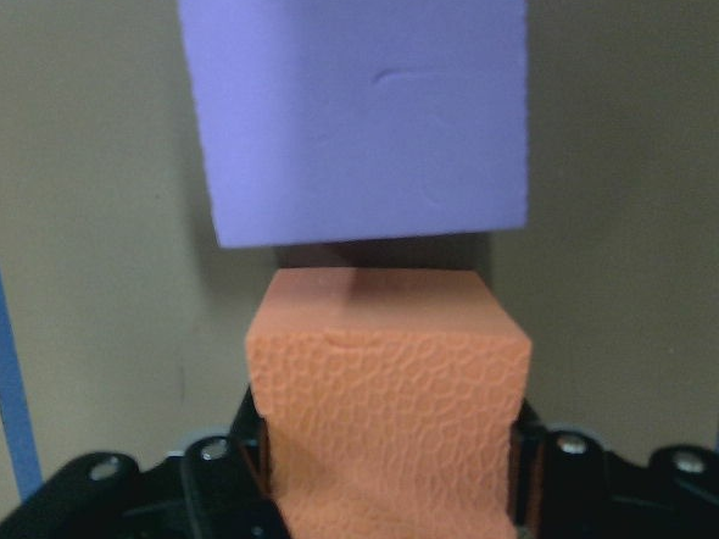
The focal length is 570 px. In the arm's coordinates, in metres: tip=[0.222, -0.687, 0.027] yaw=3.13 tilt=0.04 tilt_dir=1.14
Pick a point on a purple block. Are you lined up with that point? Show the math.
Purple block: pixel (360, 90)
Going straight down, the gripper lands at: (380, 392)
Gap right in the picture ≈ -0.005 m
Gap up in the picture ≈ 0.080 m
Picture right, in the arm's axes = (cos(yaw), sin(yaw)) = (cos(3.13), sin(3.13)) = (-1.000, 0.012)
Picture up, in the arm's axes = (-sin(yaw), cos(yaw)) = (-0.012, -1.000)
Move = gap right * picture right + gap up * picture up = -0.005 * (-1.000, 0.012) + 0.080 * (-0.012, -1.000) = (0.004, -0.080) m
Target = tip + move = (0.222, -0.687) + (0.004, -0.080) = (0.226, -0.767) m
Length of the move = sqrt(0.004^2 + (-0.080)^2) = 0.080 m
Lined up (within 0.02 m)? 0.080 >= 0.02, so no
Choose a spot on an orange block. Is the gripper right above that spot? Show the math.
Orange block: pixel (390, 371)
Going straight down, the gripper lands at: (380, 392)
Gap right in the picture ≈ 0.002 m
Gap up in the picture ≈ 0.022 m
Picture right, in the arm's axes = (cos(yaw), sin(yaw)) = (cos(3.13), sin(3.13)) = (-1.000, 0.012)
Picture up, in the arm's axes = (-sin(yaw), cos(yaw)) = (-0.012, -1.000)
Move = gap right * picture right + gap up * picture up = 0.002 * (-1.000, 0.012) + 0.022 * (-0.012, -1.000) = (-0.002, -0.022) m
Target = tip + move = (0.222, -0.687) + (-0.002, -0.022) = (0.220, -0.709) m
Length of the move = sqrt((-0.002)^2 + (-0.022)^2) = 0.022 m
Lined up (within 0.02 m)? 0.022 >= 0.02, so no
